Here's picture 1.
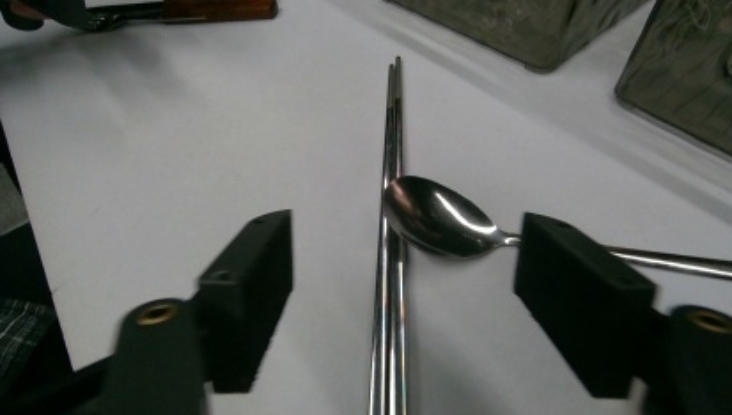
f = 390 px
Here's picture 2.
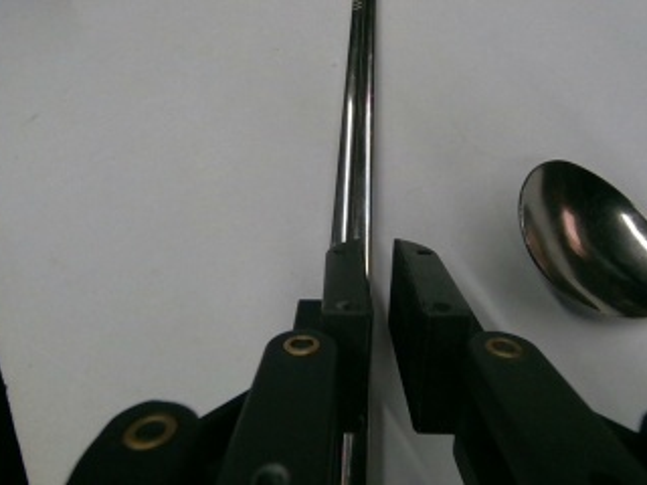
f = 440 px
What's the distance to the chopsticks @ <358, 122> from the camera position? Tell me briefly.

About 13.8 centimetres.

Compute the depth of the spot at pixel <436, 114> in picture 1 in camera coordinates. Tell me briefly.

I'd say 20.8 centimetres.

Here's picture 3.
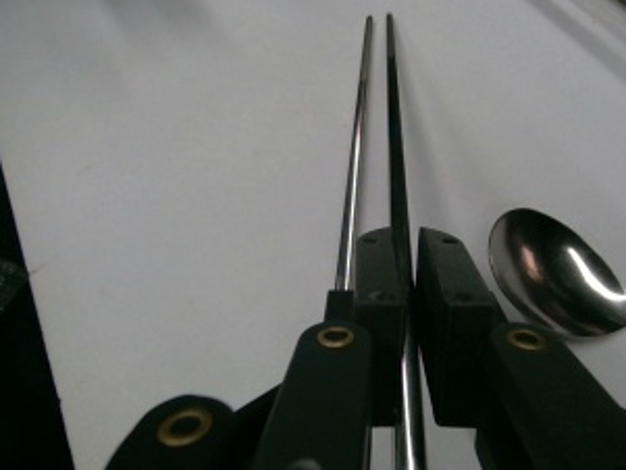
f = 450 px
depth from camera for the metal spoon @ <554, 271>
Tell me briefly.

12.5 centimetres.

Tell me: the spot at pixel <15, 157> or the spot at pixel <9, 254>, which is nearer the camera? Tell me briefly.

Closer: the spot at pixel <15, 157>

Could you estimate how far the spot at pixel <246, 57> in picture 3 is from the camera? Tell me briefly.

21.0 centimetres.

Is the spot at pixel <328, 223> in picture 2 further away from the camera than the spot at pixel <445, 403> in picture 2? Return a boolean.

true

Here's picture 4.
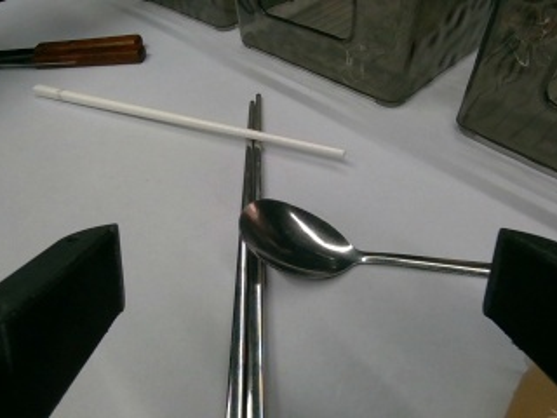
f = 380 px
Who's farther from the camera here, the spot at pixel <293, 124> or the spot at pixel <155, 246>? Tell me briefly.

It would be the spot at pixel <293, 124>.

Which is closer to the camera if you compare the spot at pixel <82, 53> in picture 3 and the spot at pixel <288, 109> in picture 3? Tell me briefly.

The spot at pixel <288, 109> in picture 3 is closer.

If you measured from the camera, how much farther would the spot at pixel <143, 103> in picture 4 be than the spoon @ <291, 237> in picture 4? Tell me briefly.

Roughly 10.7 centimetres.

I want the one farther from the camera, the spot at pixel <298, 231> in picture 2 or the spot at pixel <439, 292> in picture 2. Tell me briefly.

The spot at pixel <298, 231> in picture 2, by depth.

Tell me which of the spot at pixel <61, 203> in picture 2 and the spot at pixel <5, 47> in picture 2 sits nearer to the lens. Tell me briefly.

The spot at pixel <61, 203> in picture 2, by the look of it.

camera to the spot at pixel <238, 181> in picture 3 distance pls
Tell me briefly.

I'd estimate 17.9 centimetres.

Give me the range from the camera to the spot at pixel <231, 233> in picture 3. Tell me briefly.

The spot at pixel <231, 233> in picture 3 sits about 16.8 centimetres away.

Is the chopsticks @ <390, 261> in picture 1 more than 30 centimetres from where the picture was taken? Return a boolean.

false

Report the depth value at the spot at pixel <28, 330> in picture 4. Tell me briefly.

Maybe 5.5 centimetres.

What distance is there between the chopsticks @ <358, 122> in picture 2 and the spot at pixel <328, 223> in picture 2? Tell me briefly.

The distance is about 3.6 centimetres.

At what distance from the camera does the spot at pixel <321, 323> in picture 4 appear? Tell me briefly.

Its depth is about 14.5 centimetres.

